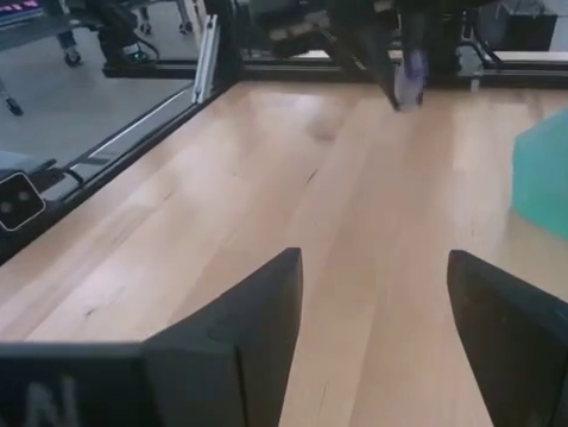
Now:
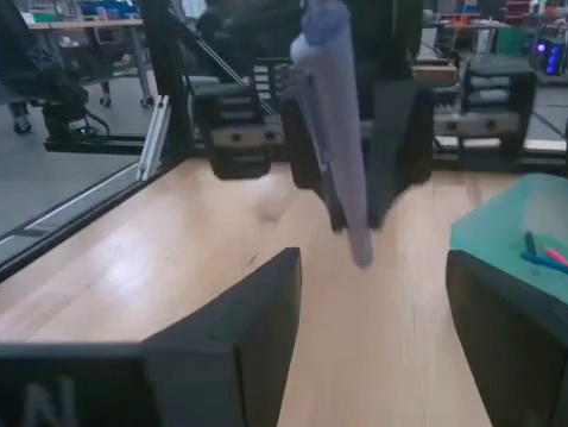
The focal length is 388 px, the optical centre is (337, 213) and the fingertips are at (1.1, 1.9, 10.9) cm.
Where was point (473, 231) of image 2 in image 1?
[537, 145]
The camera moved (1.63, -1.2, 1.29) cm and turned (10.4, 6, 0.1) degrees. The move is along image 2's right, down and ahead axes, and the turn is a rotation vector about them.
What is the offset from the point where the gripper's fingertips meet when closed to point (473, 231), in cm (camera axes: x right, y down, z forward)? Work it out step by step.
Match in image 1: (537, 145)
Lens distortion: small
Without the rotation = (537, 145) rotated by (-10.4, -6, -0.1) degrees = (485, 217)
Disparity in y = 217 - 231 = -14 px
Pixels from centre = 217 - 213 = 4 px
Depth = (focal length * move down - pixels from centre * move ahead) / disparity = (388 * (-1.2) - 4 * 1.29) / (-14) = (-465.6 - 5.16) / (-14) = -470.76 / (-14) = 33.6 cm
Right of the camera = (x - centre x) * depth / focal length = (473 - 337) * 33.6 / 388 = 11.8 cm
Down from the camera = (y - centre y) * depth / focal length = (231 - 213) * 33.6 / 388 = 1.6 cm
Offset = (right, down, depth) - fingertips = (11.8, 1.6, 33.6) - (1.1, 1.9, 10.9) = (10.7, -0.3, 22.7) cm
Would closing now pinch that exact spot? no
